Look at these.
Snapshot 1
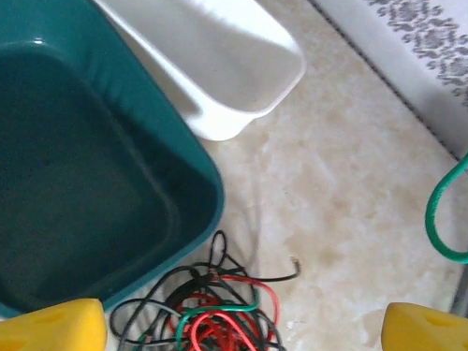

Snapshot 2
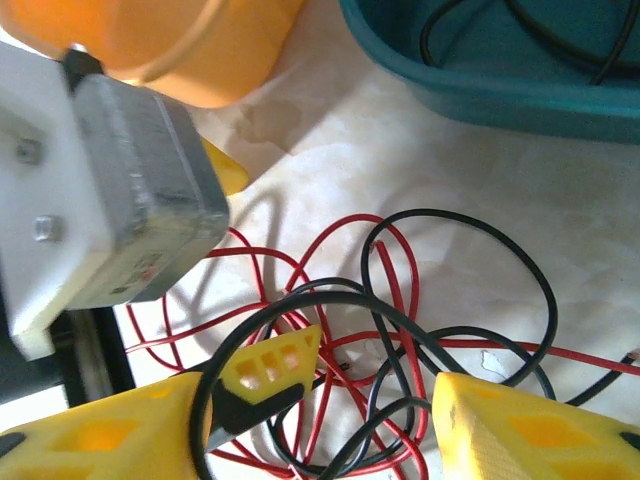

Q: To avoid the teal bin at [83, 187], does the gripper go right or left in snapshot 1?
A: right
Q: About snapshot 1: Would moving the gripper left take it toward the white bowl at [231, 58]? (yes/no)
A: Yes.
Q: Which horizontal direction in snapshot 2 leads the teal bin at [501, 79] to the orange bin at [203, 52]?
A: left
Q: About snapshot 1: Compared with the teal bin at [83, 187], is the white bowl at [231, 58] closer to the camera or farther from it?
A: farther
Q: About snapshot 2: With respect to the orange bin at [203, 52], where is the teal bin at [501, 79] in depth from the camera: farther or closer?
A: closer
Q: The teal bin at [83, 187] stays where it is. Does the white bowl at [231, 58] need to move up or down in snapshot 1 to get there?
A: down
